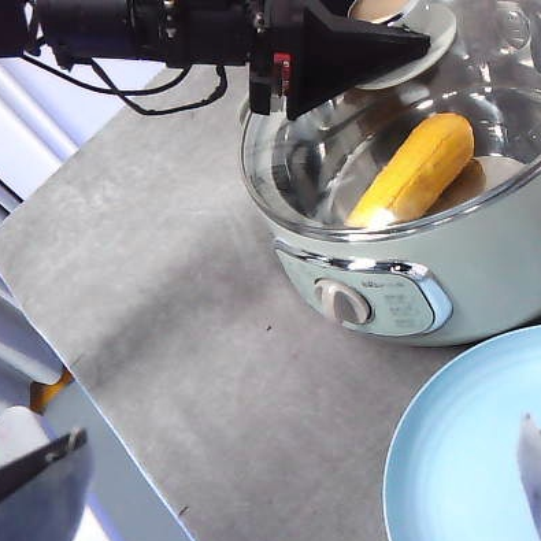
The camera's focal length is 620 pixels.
What's the forward offset of the yellow corn from the fingertips along the tool axis? (Unit: inches) Roughly is fine. Reply in plain English. -> Still 12 inches.
Relative to the gripper's current aim, how far over and up or down is the plate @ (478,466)? (Unit: inches) Roughly is fine. Reply in plain English. -> Slide 4 inches right and 6 inches down.
I'm aiming for the steamer: left or right from here? Reply in plain English. -> That's right.
Approach-axis distance from fingertips to the plate, please. (Unit: inches) Roughly is fine. Reply in plain English. -> Looks like 8 inches.
Relative to the gripper's current aim, how far over and up or down is the yellow corn? (Unit: inches) Roughly is fine. Reply in plain English. -> Move 3 inches right and 1 inch up.
What distance along the pointing axis separates the jaws from the steamer? (Unit: inches) Roughly is fine. Reply in plain English. -> 9 inches or so.
